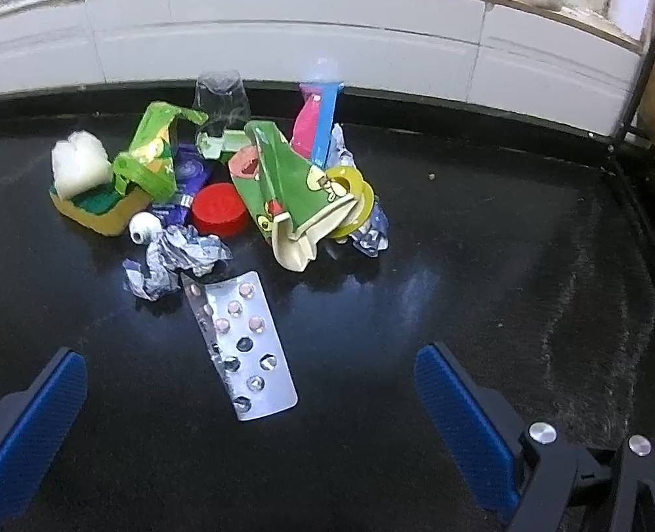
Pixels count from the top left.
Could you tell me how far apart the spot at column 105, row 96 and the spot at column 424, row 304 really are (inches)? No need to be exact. 17 inches.
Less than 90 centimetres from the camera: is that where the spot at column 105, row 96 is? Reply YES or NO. YES.
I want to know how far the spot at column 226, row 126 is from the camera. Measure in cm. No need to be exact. 38 centimetres.
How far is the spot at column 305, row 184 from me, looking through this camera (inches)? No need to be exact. 11 inches.
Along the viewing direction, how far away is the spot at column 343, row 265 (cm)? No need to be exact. 31 centimetres.
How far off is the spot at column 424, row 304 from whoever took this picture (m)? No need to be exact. 0.30 metres.
